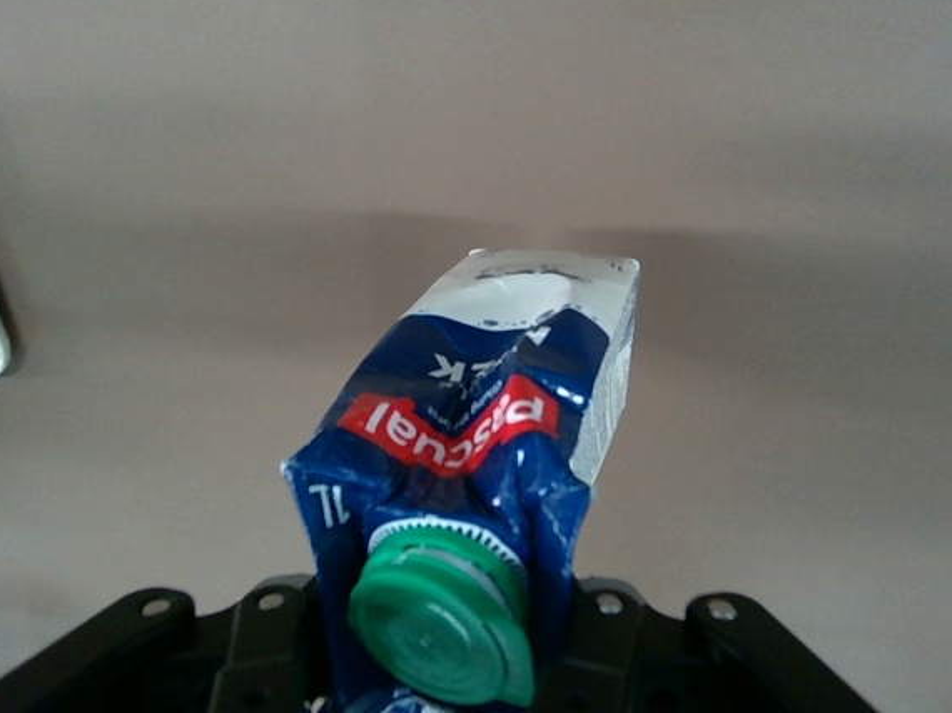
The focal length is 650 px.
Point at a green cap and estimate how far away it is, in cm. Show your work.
Pixel: (436, 603)
Edge pixels: (349, 616), (525, 616)
Size in the image = 525 - 349 = 176 px
True size ~ 3.2 cm
Depth = focal length * true size / size in the image = 650 * 3.2 / 176 = 11.8 cm
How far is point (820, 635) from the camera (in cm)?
52.0
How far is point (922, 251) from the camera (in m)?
0.382
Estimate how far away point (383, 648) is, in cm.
11.7
